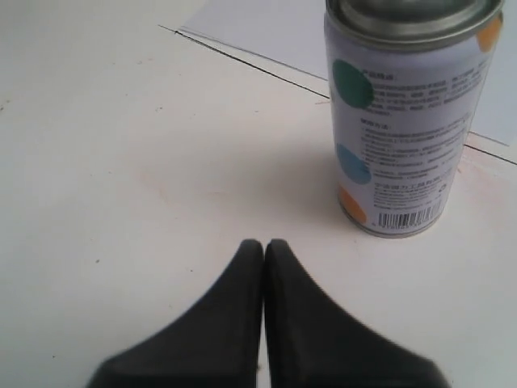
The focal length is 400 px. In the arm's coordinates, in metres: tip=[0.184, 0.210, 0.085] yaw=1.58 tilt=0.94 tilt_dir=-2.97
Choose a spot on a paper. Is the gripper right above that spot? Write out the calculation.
Paper: at (283, 31)
Where the gripper would land: (298, 347)
Gap right in the picture: about -0.002 m
Gap up in the picture: about 0.260 m
Picture right, in the arm's axes = (cos(yaw), sin(yaw)) = (cos(1.58), sin(1.58)) = (-0.009, 1.000)
Picture up, in the arm's axes = (-sin(yaw), cos(yaw)) = (-1.000, -0.009)
Move = gap right * picture right + gap up * picture up = -0.002 * (-0.009, 1.000) + 0.260 * (-1.000, -0.009) = (-0.260, -0.004) m
Target = tip + move = (0.184, 0.210) + (-0.260, -0.004) = (-0.076, 0.206) m
Distance to move = sqrt((-0.260)^2 + (-0.004)^2) = 0.260 m
Lined up (within 0.02 m)? 0.260 >= 0.02, so no
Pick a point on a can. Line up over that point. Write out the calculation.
Can: at (409, 60)
Where the gripper would land: (298, 347)
Gap right in the picture: about 0.052 m
Gap up in the picture: about 0.064 m
Picture right, in the arm's axes = (cos(yaw), sin(yaw)) = (cos(1.58), sin(1.58)) = (-0.009, 1.000)
Picture up, in the arm's axes = (-sin(yaw), cos(yaw)) = (-1.000, -0.009)
Move = gap right * picture right + gap up * picture up = 0.052 * (-0.009, 1.000) + 0.064 * (-1.000, -0.009) = (-0.064, 0.051) m
Target = tip + move = (0.184, 0.210) + (-0.064, 0.051) = (0.120, 0.261) m
Distance to move = sqrt((-0.064)^2 + 0.051^2) = 0.082 m
Lined up to begin with (within 0.02 m)? 0.082 >= 0.02, so no
